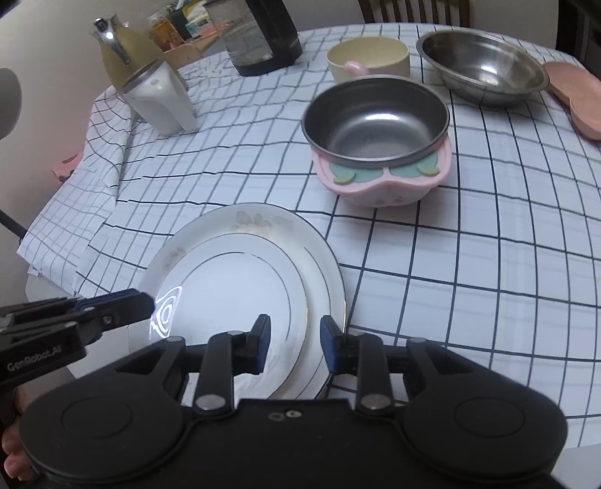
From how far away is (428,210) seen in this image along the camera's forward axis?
225 millimetres

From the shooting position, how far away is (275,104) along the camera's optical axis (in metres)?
0.370

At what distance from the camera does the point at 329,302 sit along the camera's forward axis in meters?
0.197

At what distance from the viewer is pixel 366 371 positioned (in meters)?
0.071

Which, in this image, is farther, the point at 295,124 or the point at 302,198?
the point at 295,124

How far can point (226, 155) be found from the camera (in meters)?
0.346

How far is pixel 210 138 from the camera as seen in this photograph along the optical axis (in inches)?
15.01

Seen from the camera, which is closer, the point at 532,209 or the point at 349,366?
the point at 349,366

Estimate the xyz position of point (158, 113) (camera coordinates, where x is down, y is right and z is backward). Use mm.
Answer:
(-235, -224, -375)

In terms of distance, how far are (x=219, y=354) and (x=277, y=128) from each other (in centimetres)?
32.5

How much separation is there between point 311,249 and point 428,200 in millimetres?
117

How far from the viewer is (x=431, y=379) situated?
0.062m

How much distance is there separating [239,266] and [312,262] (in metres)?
0.074

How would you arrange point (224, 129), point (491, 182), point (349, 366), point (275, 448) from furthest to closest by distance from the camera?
point (224, 129) → point (491, 182) → point (349, 366) → point (275, 448)

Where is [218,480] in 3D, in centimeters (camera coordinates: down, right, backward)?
(3.8, -1.3, -3.5)

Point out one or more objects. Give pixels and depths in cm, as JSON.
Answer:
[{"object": "steel bowl", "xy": [484, 70], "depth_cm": 27.8}, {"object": "larger flowered plate", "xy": [259, 222], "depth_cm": 24.6}, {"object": "steel insert", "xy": [379, 128], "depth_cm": 24.4}, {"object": "small plate", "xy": [240, 289], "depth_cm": 24.6}, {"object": "cream bowl", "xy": [370, 55], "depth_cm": 31.8}]

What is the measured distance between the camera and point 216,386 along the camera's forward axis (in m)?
0.062

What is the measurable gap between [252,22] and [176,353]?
1.638 ft
